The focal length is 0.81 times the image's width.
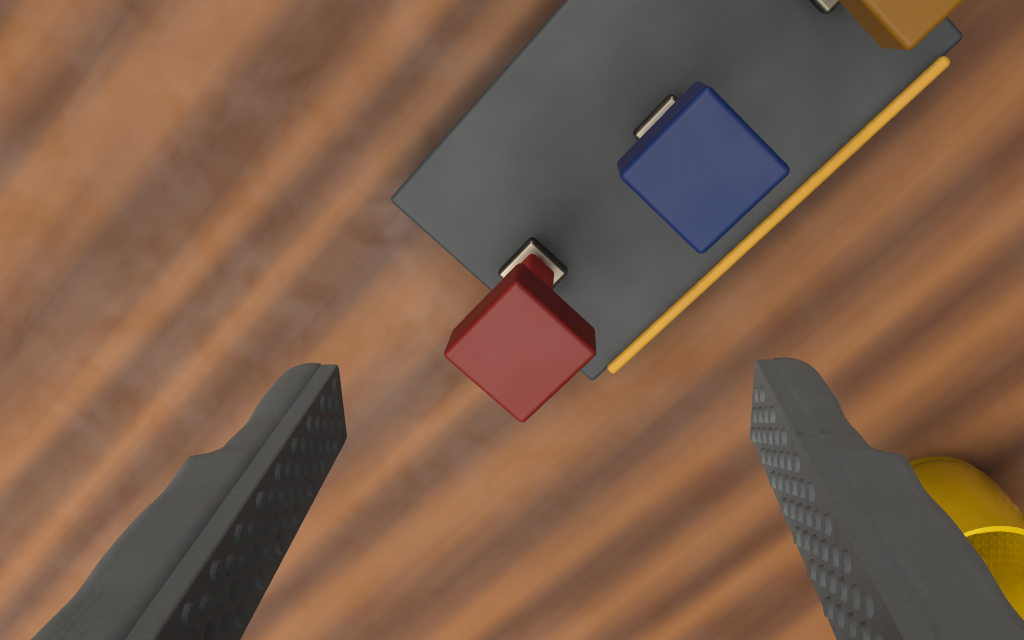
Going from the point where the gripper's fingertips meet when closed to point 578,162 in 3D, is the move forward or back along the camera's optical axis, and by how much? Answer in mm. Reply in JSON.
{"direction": "forward", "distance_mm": 174}

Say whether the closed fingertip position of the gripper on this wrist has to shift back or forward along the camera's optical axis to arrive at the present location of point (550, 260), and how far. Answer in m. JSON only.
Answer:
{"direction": "forward", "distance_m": 0.183}

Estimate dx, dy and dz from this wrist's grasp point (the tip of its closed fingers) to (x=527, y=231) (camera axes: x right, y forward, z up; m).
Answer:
(0.000, 0.186, 0.053)

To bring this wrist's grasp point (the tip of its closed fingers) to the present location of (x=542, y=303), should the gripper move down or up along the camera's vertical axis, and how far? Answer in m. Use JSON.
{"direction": "up", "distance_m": 0.021}

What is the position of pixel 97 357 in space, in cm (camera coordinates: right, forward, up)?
(-21.0, 42.6, -1.9)

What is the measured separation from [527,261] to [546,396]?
0.084m

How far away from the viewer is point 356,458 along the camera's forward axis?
0.435 m

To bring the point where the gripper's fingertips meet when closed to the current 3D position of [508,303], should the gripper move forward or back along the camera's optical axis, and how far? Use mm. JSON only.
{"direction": "forward", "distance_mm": 96}

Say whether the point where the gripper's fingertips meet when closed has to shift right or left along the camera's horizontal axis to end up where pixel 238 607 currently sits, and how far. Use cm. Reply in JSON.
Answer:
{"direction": "left", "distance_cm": 4.4}

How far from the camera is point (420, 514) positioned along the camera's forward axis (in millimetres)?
444

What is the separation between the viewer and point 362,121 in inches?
14.81

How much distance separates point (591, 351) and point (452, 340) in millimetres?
45

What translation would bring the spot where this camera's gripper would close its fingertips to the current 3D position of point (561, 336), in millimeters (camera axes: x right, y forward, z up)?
(9, 98, 11)

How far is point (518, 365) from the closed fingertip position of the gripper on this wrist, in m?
0.103

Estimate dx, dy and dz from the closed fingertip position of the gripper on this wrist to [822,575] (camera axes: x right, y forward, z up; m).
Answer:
(0.037, -0.051, -0.020)

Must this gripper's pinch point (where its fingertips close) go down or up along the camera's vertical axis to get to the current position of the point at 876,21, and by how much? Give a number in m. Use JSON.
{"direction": "up", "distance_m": 0.100}

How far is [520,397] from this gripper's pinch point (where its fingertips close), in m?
0.107

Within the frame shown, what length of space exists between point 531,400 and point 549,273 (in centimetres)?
8.5

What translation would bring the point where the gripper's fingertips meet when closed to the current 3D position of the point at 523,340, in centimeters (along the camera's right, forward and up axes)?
(-0.3, 9.9, 0.9)

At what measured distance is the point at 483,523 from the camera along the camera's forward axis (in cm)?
44.3
